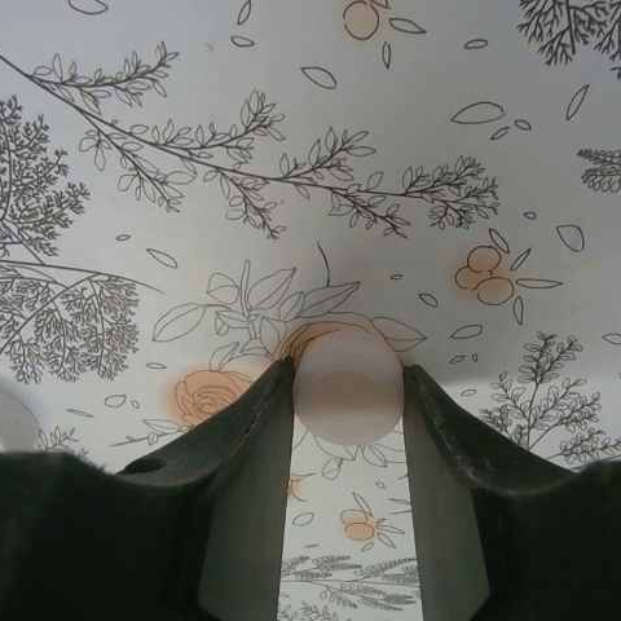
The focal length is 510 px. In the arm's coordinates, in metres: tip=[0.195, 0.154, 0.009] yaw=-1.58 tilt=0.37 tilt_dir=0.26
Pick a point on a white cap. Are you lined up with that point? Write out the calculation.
White cap: at (348, 391)
Where the gripper would land: (349, 373)
Offset right in the image ~ 0.002 m
Offset up in the image ~ 0.004 m
Image right, in the arm's axes = (cos(yaw), sin(yaw)) = (cos(-1.58), sin(-1.58)) = (-0.009, -1.000)
Image up, in the arm's axes = (-sin(yaw), cos(yaw)) = (1.000, -0.009)
Move = offset right * image right + offset up * image up = 0.002 * (-0.009, -1.000) + 0.004 * (1.000, -0.009) = (0.004, -0.002) m
Target = tip + move = (0.195, 0.154) + (0.004, -0.002) = (0.199, 0.152) m
Length of the move = sqrt(0.004**2 + (-0.002)**2) = 0.004 m
Lined up (within 0.02 m)? 0.004 < 0.02, so yes
